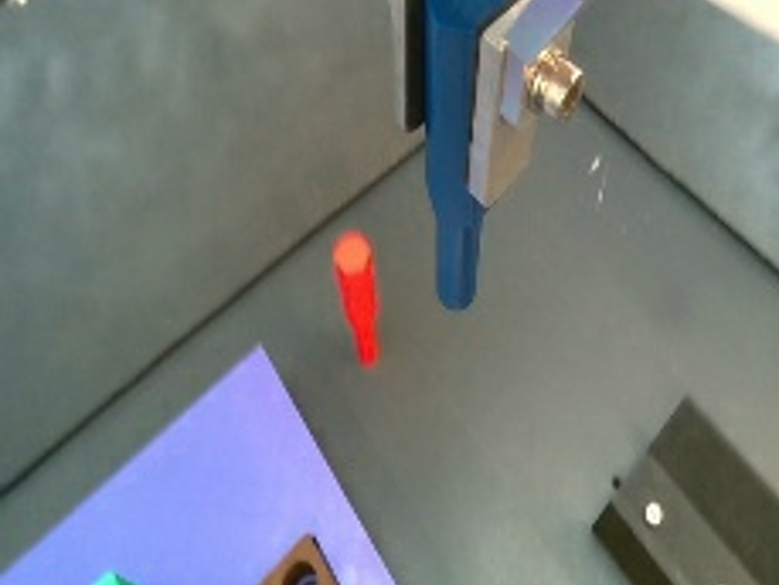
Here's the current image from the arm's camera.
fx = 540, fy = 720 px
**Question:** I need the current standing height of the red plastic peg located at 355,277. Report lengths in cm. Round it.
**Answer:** 10 cm.

